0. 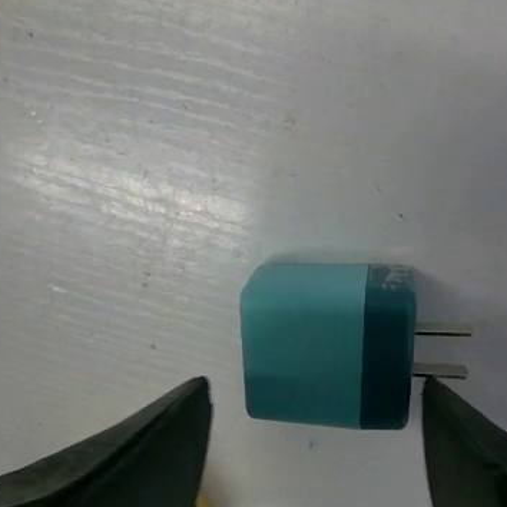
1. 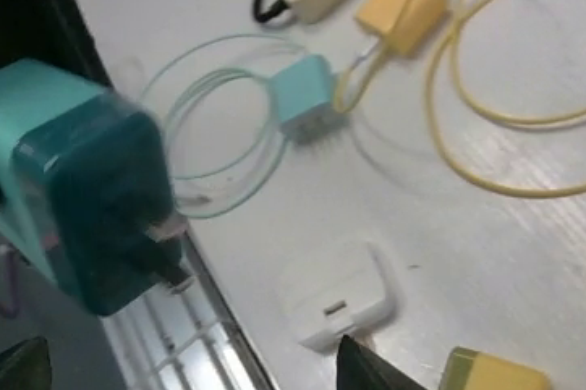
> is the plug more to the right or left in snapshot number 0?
Right.
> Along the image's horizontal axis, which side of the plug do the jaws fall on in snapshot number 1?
Right.
